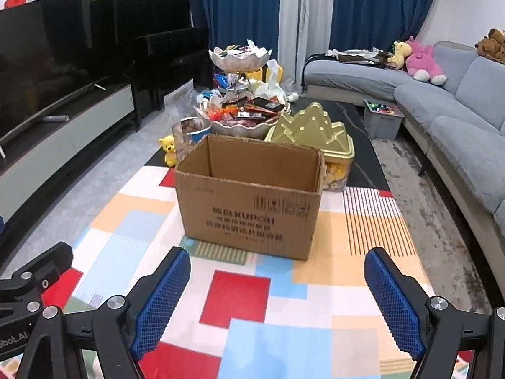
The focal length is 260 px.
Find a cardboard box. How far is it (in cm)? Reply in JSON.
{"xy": [244, 193], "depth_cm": 37.2}
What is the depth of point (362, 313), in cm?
34.9
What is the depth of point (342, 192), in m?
0.607
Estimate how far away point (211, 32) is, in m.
2.425
